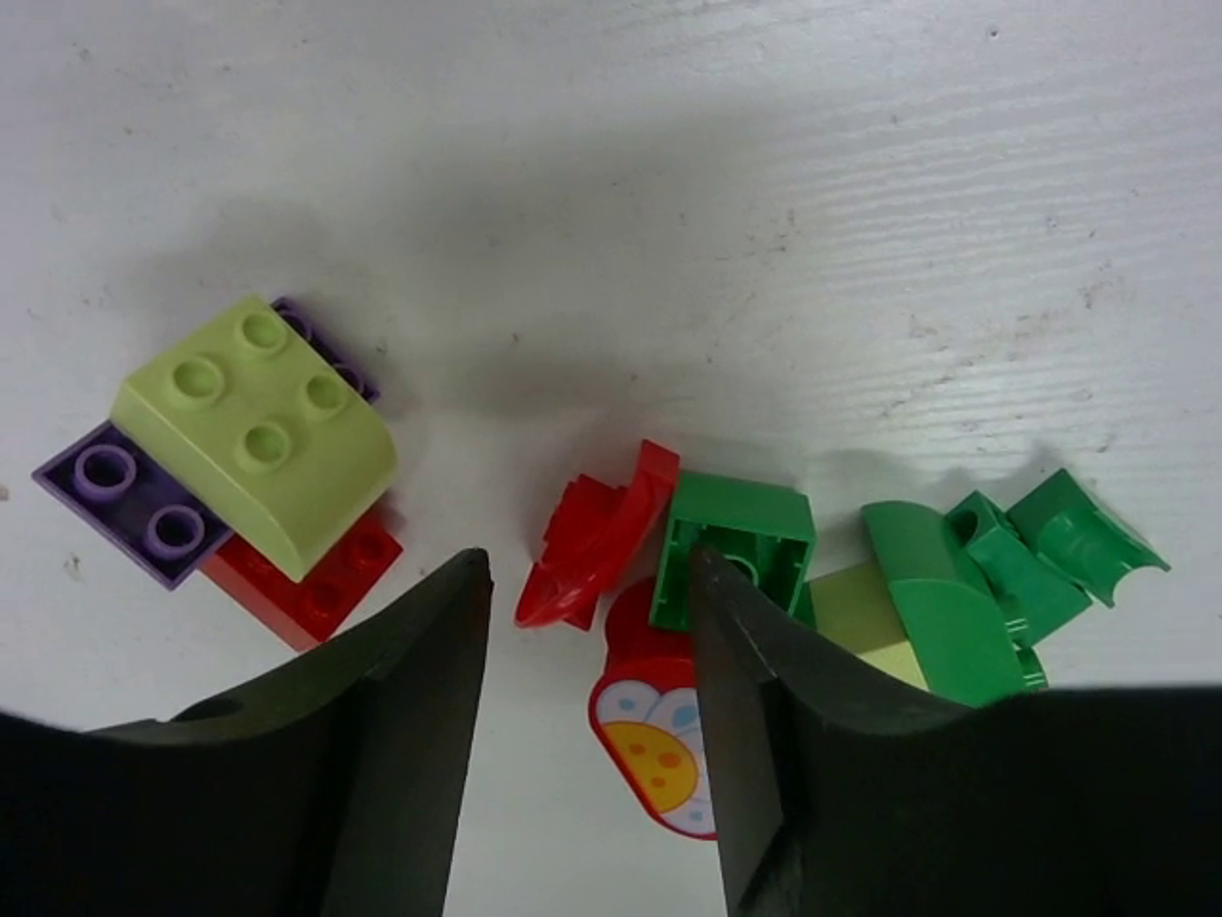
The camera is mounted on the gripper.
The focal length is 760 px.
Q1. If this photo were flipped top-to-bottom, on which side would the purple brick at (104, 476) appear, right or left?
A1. left

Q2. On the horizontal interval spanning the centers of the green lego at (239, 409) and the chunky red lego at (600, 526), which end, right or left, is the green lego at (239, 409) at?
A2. left

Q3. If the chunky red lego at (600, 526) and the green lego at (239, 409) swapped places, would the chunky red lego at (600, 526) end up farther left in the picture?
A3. yes

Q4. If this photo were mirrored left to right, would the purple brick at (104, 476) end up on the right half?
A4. yes

